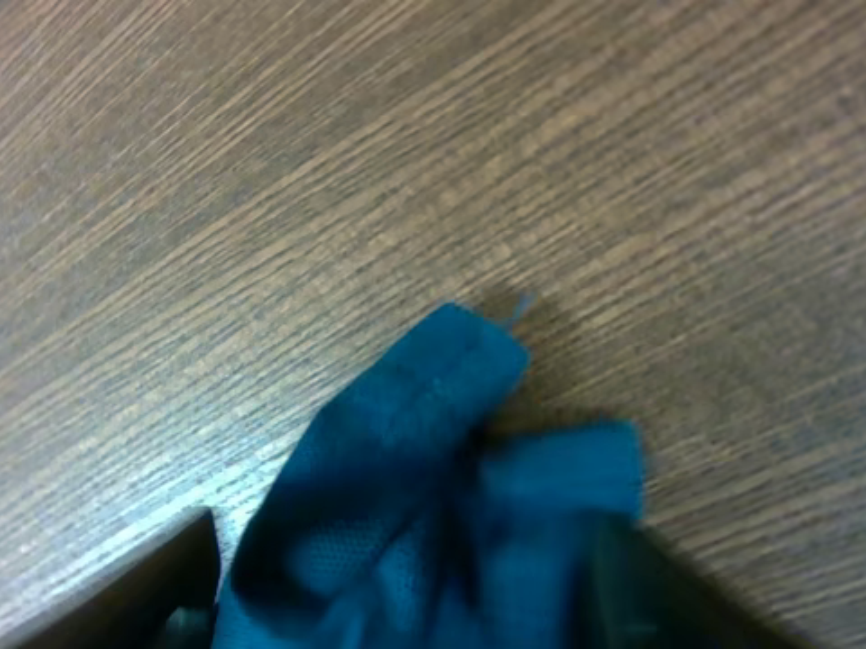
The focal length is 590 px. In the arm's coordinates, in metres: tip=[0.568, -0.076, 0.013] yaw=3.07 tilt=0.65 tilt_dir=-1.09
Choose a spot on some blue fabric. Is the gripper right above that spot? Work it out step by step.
Blue fabric: pixel (415, 541)
Going straight down, the gripper lands at: (443, 522)
Offset right in the picture ~ -0.004 m
Offset up in the picture ~ -0.003 m
Picture right, in the arm's axes = (cos(yaw), sin(yaw)) = (cos(3.07), sin(3.07)) = (-0.997, 0.072)
Picture up, in the arm's axes = (-sin(yaw), cos(yaw)) = (-0.072, -0.997)
Move = offset right * picture right + offset up * picture up = -0.004 * (-0.997, 0.072) + (-0.003) * (-0.072, -0.997) = (0.004, 0.003) m
Goal = tip + move = (0.568, -0.076) + (0.004, 0.003) = (0.572, -0.073) m
Length of the move = sqrt(0.004**2 + 0.003**2) = 0.005 m
Lined up (within 0.02 m)? 0.005 < 0.02, so yes
